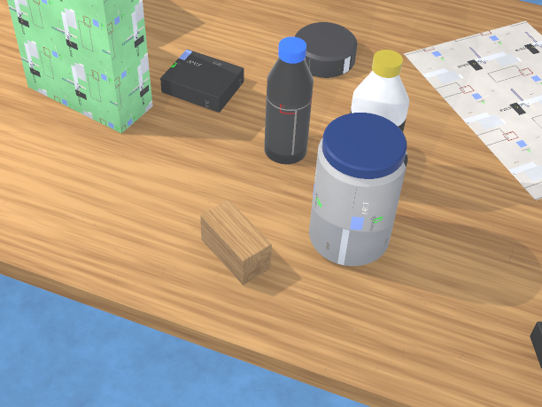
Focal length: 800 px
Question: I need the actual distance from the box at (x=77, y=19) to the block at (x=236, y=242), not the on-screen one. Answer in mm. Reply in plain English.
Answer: Going straight from the box at (x=77, y=19) to the block at (x=236, y=242) covers 308 mm.

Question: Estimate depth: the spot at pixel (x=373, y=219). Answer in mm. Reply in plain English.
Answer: The estimated depth of the spot at pixel (x=373, y=219) from the camera is 791 mm.

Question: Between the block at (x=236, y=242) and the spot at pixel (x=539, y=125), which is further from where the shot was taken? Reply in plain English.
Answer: Ranking the spot at pixel (x=539, y=125) and the block at (x=236, y=242) by depth, the farther comes out as the spot at pixel (x=539, y=125).

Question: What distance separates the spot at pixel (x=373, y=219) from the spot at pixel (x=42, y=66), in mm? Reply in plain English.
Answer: The estimated distance from the spot at pixel (x=42, y=66) to the spot at pixel (x=373, y=219) is 462 mm.

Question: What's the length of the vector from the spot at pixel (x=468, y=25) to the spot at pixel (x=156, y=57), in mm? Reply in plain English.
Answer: The spot at pixel (x=468, y=25) and the spot at pixel (x=156, y=57) are 454 mm apart.

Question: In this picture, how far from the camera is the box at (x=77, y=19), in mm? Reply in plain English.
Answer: The distance between the lens and the box at (x=77, y=19) is 877 mm.

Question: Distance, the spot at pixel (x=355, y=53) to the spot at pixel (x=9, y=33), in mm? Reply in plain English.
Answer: The straight-line distance between the spot at pixel (x=355, y=53) and the spot at pixel (x=9, y=33) is 479 mm.

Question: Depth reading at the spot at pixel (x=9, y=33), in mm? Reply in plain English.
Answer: From the viewpoint of this photo, the spot at pixel (x=9, y=33) is 1101 mm away.

